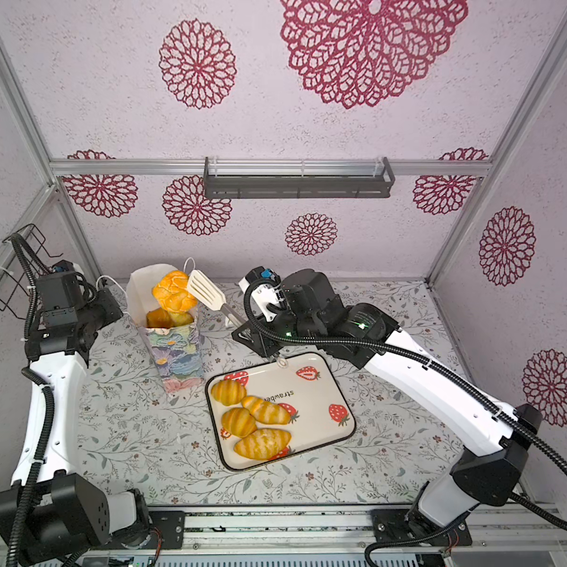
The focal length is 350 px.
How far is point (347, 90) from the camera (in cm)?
82.0
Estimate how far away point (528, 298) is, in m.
0.869
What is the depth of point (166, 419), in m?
0.920
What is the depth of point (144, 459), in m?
0.859
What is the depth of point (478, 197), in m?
1.005
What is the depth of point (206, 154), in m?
0.929
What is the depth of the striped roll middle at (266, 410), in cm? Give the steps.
Edge pixels: (241, 401), (290, 419)
Real size: about 13.5 cm
Size in the image = sqrt((290 - 241)^2 + (419 - 401)^2) = 52 px
Distance from the camera = focal length * real size / size in the image = 350 * 13.5 / 52 = 90.9 cm
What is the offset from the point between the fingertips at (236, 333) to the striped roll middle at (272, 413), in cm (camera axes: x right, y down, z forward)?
8.2, 21.5, 21.5
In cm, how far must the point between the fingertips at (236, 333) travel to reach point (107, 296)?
26.2
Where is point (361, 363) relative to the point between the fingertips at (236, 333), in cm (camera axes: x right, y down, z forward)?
18.3, 3.1, -18.9
